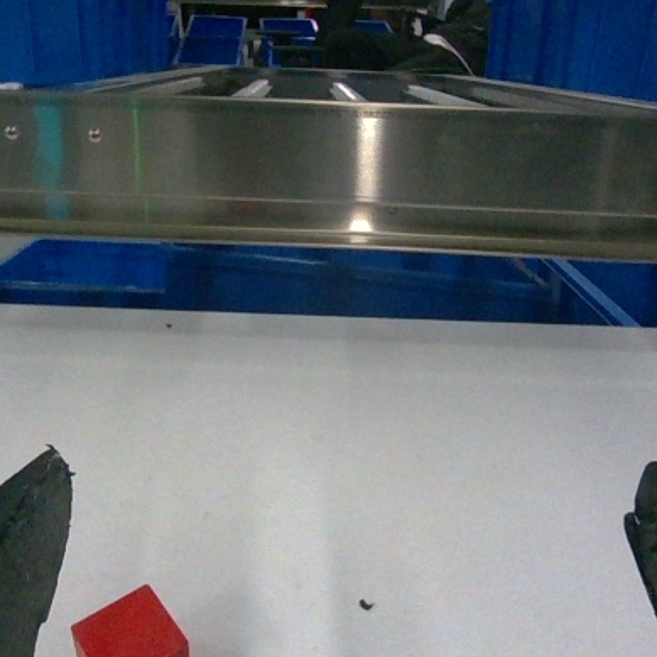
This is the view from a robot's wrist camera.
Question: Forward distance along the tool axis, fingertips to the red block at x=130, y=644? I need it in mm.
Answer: 91 millimetres more.

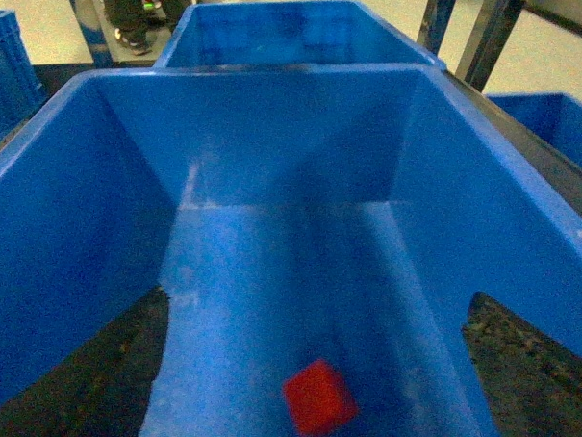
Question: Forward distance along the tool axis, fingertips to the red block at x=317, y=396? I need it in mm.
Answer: 88 millimetres more.

